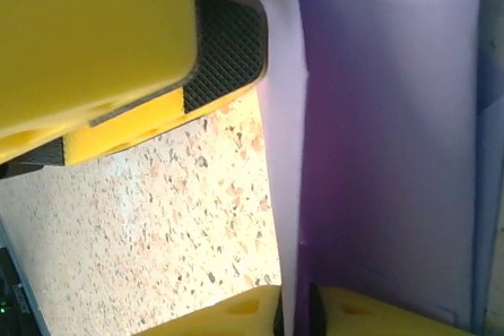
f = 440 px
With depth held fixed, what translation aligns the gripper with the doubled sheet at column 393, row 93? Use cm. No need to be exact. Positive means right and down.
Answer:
[2, -5]
